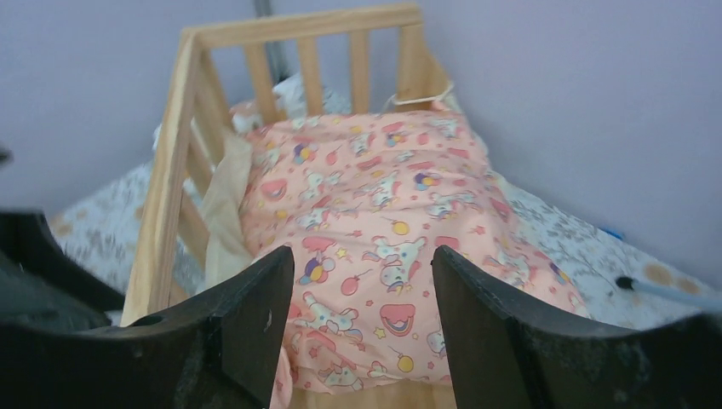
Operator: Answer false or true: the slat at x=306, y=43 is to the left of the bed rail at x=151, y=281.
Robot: false
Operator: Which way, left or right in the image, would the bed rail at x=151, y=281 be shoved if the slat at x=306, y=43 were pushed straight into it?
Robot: left
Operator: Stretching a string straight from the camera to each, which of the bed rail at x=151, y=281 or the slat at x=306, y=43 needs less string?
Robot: the bed rail
